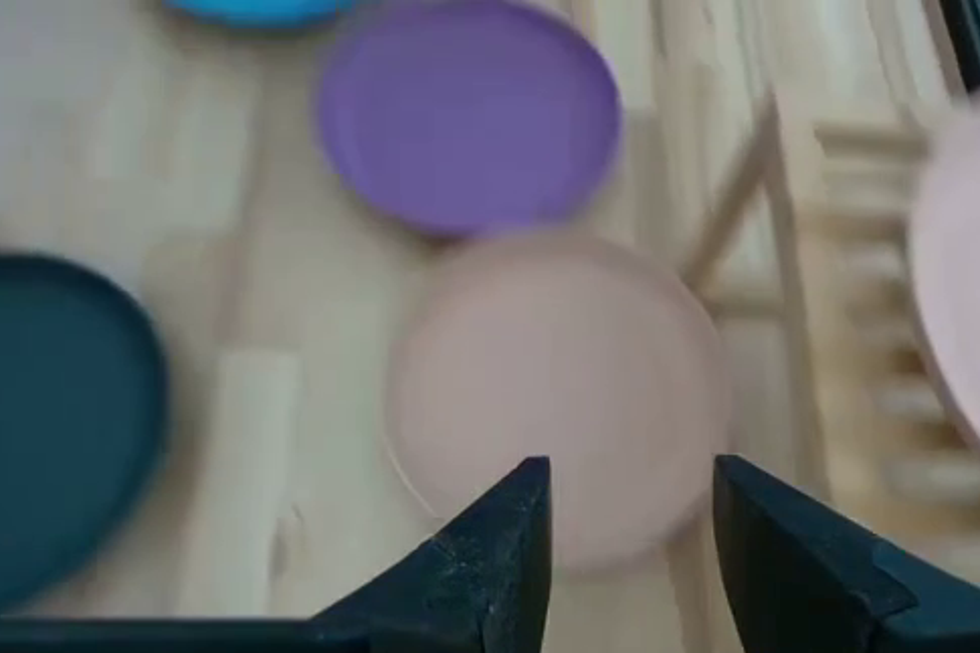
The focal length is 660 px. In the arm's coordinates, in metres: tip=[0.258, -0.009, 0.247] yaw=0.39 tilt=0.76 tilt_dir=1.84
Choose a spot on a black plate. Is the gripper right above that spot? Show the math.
Black plate: at (49, 354)
Spot straight below the gripper: (543, 590)
Gap right in the picture ≈ -0.275 m
Gap up in the picture ≈ 0.118 m
Picture right, in the arm's axes = (cos(yaw), sin(yaw)) = (cos(0.39), sin(0.39)) = (0.925, 0.380)
Picture up, in the arm's axes = (-sin(yaw), cos(yaw)) = (-0.380, 0.925)
Move = gap right × picture right + gap up × picture up = -0.275 × (0.925, 0.380) + 0.118 × (-0.380, 0.925) = (-0.299, 0.005) m
New position = tip + move = (0.258, -0.009) + (-0.299, 0.005) = (-0.041, -0.004) m
Length of the move = √((-0.299)² + 0.005²) = 0.299 m
Lined up (within 0.02 m)? 0.299 ≥ 0.02, so no
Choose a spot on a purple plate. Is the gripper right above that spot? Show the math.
Purple plate: at (467, 100)
Spot straight below the gripper: (543, 590)
Gap right in the picture ≈ -0.060 m
Gap up in the picture ≈ 0.320 m
Picture right, in the arm's axes = (cos(yaw), sin(yaw)) = (cos(0.39), sin(0.39)) = (0.925, 0.380)
Picture up, in the arm's axes = (-sin(yaw), cos(yaw)) = (-0.380, 0.925)
Move = gap right × picture right + gap up × picture up = -0.060 × (0.925, 0.380) + 0.320 × (-0.380, 0.925) = (-0.177, 0.273) m
New position = tip + move = (0.258, -0.009) + (-0.177, 0.273) = (0.081, 0.264) m
Length of the move = √((-0.177)² + 0.273²) = 0.325 m
Lined up (within 0.02 m)? 0.325 ≥ 0.02, so no
